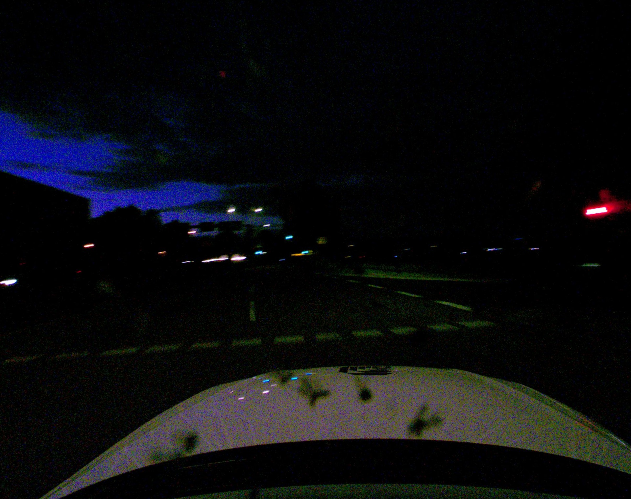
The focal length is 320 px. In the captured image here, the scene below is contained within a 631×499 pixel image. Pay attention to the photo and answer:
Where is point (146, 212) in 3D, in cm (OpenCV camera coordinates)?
(-3473, -759, 7313)

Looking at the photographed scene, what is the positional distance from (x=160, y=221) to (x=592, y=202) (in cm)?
7595

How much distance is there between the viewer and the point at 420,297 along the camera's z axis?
9.41 m

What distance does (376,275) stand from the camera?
59.3 ft

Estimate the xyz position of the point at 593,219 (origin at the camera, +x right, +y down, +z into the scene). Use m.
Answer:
(10.59, -1.11, 10.74)

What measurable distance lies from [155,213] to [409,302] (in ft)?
245

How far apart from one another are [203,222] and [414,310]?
2212 inches

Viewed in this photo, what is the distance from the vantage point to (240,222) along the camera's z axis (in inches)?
2323

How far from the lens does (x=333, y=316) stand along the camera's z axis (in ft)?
25.0

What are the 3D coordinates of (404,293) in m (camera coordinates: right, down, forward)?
(3.06, 1.48, 10.43)

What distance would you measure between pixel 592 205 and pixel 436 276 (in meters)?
6.85

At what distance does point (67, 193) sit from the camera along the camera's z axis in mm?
70366

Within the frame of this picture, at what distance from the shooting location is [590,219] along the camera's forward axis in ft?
35.1

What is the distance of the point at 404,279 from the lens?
15.6 metres

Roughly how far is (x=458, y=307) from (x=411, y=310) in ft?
3.64

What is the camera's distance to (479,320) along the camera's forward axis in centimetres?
598

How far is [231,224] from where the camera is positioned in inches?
2271

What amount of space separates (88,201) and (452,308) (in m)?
88.4
